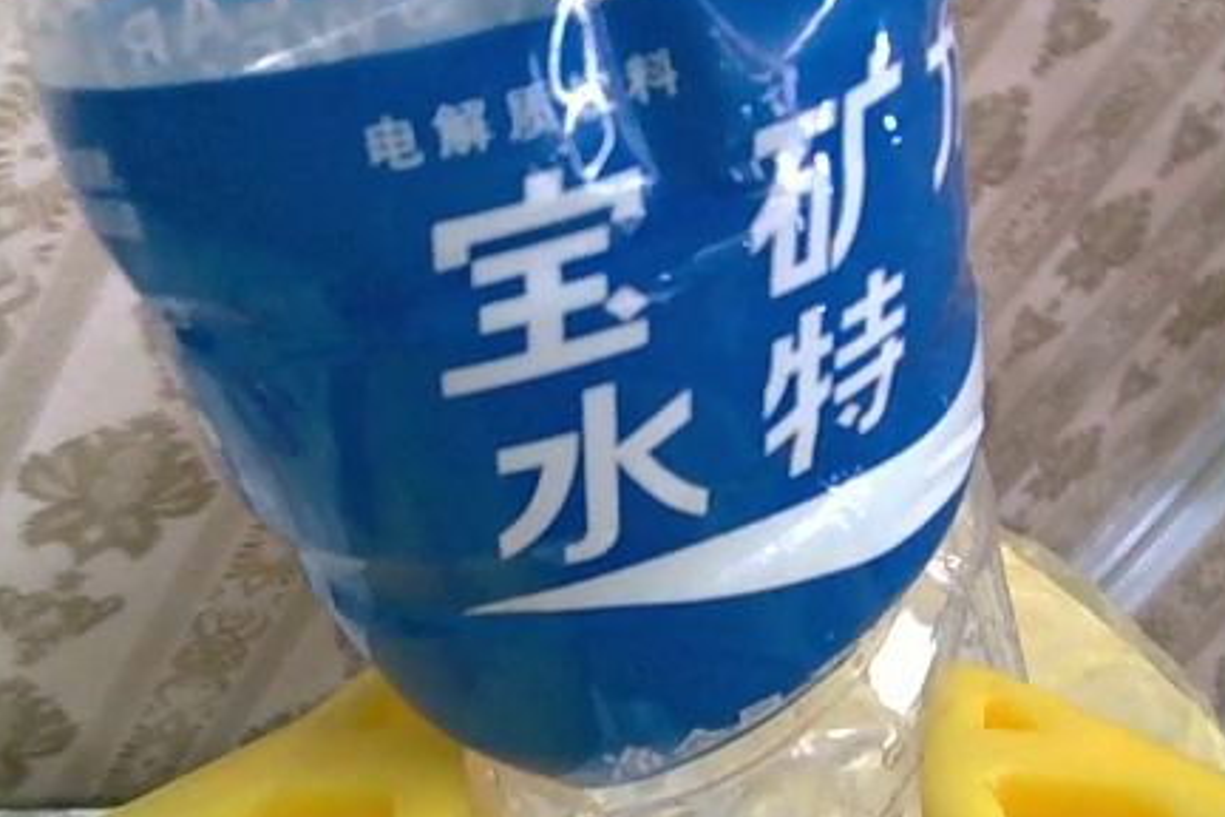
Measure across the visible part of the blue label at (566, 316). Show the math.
True size: about 4.6 cm
Endpoints: (498, 28), (672, 760)
Size in the image = sqrt((672 - 498)^2 + (760 - 28)^2) = 752 px
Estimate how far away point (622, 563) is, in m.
0.07
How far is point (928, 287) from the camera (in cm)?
7.3
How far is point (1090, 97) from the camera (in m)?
0.53
